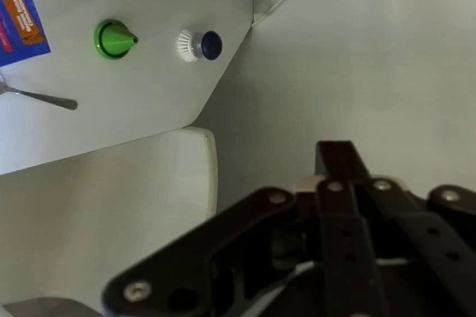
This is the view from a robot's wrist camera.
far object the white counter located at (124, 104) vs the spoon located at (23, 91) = white counter
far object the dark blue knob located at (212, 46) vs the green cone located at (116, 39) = dark blue knob
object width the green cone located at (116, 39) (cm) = 6.9
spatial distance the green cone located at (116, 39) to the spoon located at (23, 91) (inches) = 6.6
